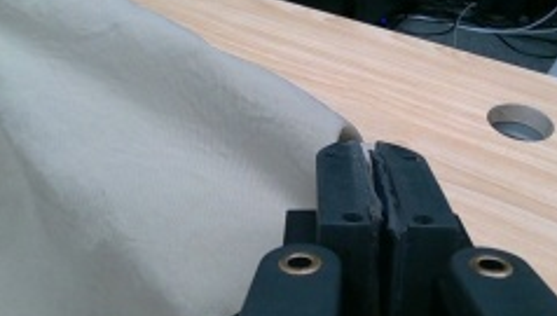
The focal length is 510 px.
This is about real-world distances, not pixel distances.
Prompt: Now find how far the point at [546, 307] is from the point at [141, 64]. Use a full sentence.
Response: The actual distance between the point at [141, 64] and the point at [546, 307] is close to 149 millimeters.

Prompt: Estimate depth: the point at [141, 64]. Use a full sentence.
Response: The point at [141, 64] sits 177 millimeters from the camera.

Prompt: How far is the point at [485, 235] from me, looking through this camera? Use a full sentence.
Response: From the viewpoint of this photo, the point at [485, 235] is 291 millimeters away.

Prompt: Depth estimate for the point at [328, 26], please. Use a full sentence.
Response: From the lens, the point at [328, 26] is about 512 millimeters away.

